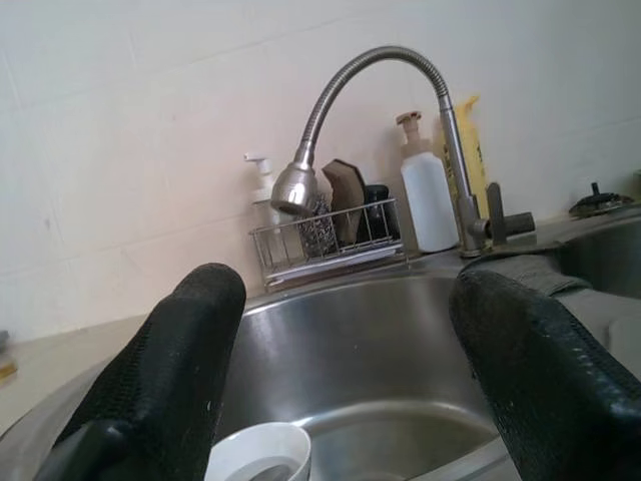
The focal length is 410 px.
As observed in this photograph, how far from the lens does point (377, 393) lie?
1.640ft

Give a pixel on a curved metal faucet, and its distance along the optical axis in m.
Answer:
(440, 84), 0.476 m

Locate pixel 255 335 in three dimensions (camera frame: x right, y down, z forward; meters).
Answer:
(-0.079, 0.115, 0.497)

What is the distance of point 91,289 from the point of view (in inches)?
25.46

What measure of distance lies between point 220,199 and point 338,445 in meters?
0.38

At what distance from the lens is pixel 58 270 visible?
0.65 metres

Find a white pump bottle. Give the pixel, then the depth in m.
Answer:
[429, 195], 0.548 m

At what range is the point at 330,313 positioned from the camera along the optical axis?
1.686 ft

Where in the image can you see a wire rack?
(327, 241)

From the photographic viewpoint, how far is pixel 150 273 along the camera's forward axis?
2.099ft

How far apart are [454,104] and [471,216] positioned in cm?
19.5

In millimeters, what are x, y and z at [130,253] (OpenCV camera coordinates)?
(-298, 20, 639)

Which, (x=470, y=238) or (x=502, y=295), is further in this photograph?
(x=470, y=238)

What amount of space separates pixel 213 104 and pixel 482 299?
60.5 cm

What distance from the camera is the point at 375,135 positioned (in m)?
0.60

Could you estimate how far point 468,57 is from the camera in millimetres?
587

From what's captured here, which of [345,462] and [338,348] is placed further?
[338,348]

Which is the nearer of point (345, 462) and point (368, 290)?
point (345, 462)

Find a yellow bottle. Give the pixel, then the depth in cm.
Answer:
(471, 149), 56.2 cm

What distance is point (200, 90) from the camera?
2.024ft

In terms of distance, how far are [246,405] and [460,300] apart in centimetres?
42.3
